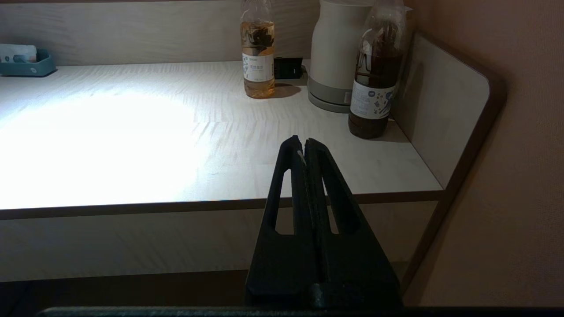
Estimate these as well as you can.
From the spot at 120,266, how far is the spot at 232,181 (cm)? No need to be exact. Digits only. 23
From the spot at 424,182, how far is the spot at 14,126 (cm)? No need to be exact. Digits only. 70
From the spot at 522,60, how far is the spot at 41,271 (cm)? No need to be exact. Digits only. 68
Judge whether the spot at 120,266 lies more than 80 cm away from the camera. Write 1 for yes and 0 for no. 0
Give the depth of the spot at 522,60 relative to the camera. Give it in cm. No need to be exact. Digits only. 28
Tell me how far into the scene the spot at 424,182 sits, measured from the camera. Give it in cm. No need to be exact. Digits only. 40
